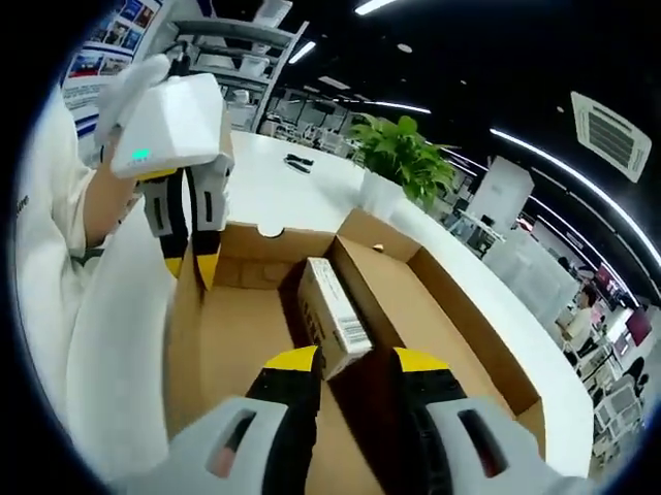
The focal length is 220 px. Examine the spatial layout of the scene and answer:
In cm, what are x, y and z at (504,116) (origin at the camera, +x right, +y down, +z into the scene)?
(239.9, -208.4, 220.0)

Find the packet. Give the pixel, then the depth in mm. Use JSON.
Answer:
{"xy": [328, 304], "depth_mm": 191}

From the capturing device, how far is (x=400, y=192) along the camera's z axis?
2.135 feet

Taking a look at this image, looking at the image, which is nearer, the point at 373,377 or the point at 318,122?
the point at 373,377

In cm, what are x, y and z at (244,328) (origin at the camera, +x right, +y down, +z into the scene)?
(-10.7, 8.0, 19.7)

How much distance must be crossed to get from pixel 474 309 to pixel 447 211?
528.2 centimetres

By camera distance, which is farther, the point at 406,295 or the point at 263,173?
the point at 263,173

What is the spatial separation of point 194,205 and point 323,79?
5.449m

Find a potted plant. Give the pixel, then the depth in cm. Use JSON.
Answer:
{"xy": [403, 155], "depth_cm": 56.8}

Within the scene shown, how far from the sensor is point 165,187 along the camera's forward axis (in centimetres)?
12.1

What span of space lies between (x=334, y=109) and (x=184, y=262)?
19.478 ft

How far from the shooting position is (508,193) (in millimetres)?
3942

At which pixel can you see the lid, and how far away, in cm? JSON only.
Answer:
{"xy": [440, 318], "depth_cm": 24.7}

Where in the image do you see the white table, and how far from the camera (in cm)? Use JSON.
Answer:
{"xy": [300, 191], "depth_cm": 61.0}

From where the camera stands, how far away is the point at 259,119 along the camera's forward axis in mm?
1698

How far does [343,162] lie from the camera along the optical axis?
150.3cm

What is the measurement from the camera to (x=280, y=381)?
6.5 centimetres

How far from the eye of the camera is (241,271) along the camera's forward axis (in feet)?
0.726

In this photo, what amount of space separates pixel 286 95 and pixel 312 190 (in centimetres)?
549.9

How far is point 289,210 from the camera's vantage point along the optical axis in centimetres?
47.6

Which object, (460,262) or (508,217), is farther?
(508,217)
